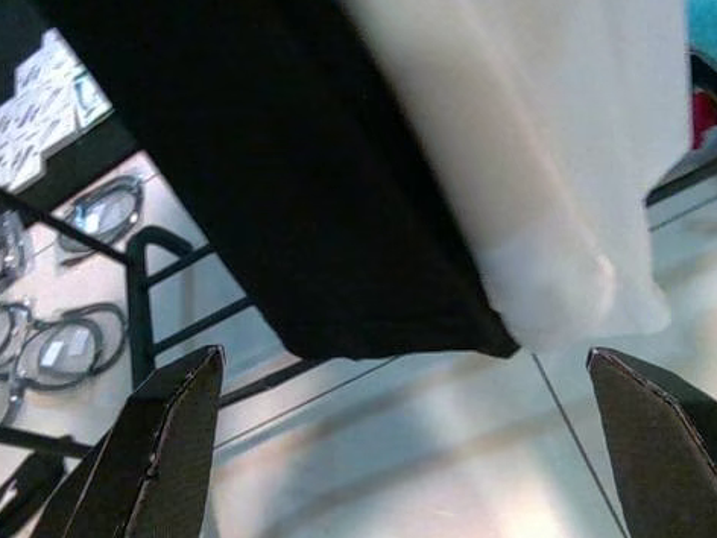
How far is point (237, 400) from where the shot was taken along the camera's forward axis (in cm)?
84.3

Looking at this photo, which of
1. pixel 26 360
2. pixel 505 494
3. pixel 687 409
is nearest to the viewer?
pixel 687 409

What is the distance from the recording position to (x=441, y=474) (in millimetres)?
700

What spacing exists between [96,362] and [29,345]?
0.182 m

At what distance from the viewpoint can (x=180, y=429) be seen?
8.7 cm

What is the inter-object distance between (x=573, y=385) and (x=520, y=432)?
7.8 cm

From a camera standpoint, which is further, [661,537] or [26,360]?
[26,360]

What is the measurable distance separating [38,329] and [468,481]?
0.903 m

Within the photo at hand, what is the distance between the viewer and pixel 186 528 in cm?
8.6

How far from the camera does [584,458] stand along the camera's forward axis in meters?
0.643

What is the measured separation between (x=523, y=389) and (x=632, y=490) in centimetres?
62.3

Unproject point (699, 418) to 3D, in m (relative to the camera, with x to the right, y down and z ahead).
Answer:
(0.046, 0.020, 0.082)

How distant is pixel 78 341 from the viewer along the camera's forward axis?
1104 millimetres

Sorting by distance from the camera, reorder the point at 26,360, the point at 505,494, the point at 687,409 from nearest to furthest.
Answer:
the point at 687,409, the point at 505,494, the point at 26,360

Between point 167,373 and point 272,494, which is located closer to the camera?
point 167,373

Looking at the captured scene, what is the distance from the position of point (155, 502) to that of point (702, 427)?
7.1cm

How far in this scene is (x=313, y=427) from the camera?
790 mm

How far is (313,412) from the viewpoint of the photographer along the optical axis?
798mm

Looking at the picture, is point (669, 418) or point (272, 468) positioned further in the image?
point (272, 468)

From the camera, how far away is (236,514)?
0.786m

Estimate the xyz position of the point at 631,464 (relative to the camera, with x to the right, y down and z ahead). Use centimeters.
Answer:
(4.4, 3.2, 9.9)

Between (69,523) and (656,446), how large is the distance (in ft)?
0.261

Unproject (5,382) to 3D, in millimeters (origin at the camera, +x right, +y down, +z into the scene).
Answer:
(-676, 216, 1165)
